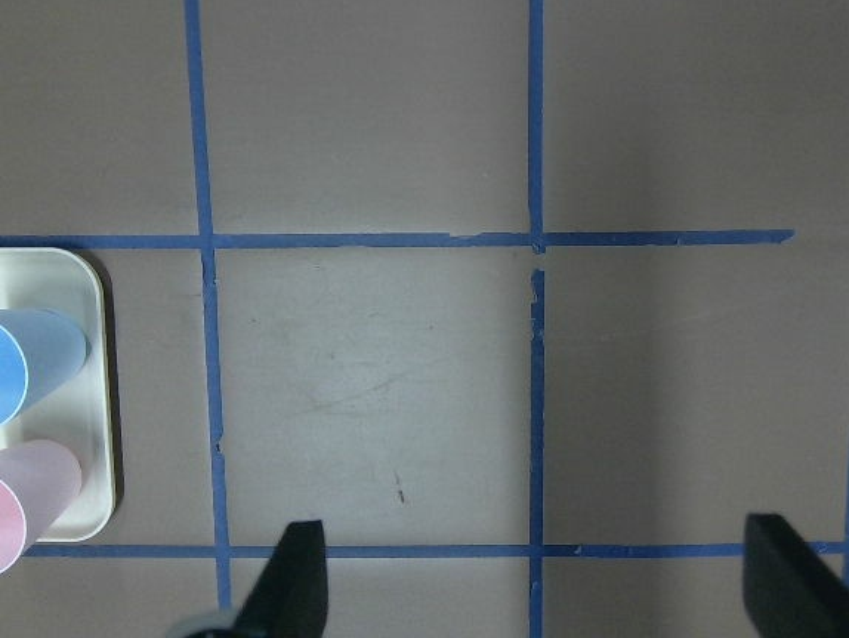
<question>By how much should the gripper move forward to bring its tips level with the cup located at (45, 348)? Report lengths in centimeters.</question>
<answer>Roughly 28.8 cm</answer>
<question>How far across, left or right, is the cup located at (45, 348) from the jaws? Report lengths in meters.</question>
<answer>0.300 m left</answer>
